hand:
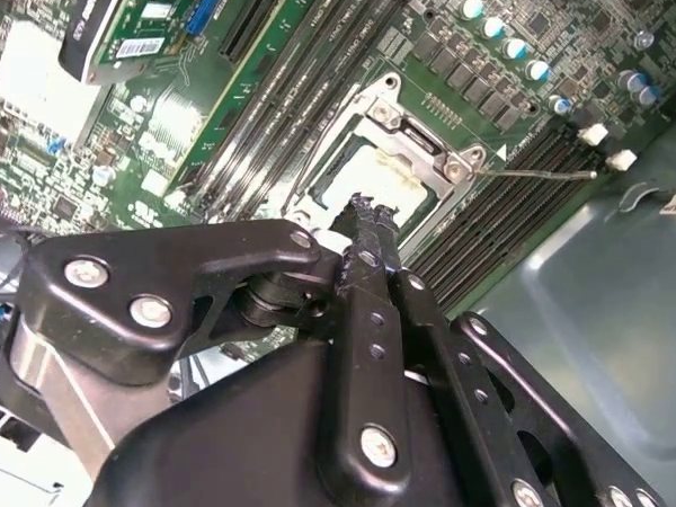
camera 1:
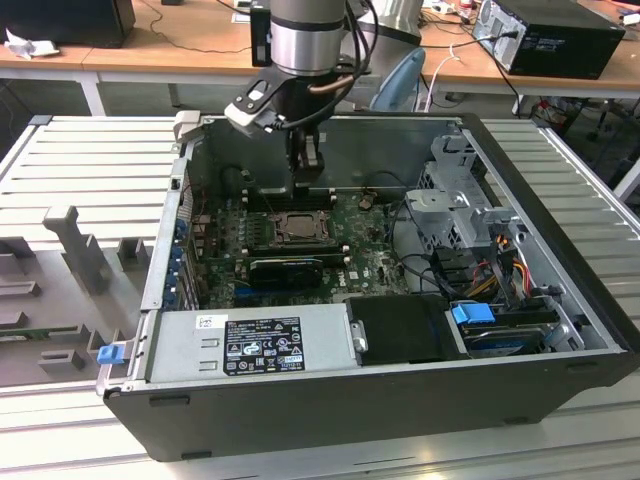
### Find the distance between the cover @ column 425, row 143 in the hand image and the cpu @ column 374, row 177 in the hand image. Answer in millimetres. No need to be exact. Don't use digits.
Twenty-nine millimetres

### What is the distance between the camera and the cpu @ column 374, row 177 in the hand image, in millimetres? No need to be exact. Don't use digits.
Two hundred twenty-four millimetres

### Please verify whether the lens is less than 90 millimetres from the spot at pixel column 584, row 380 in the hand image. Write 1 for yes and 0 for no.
0

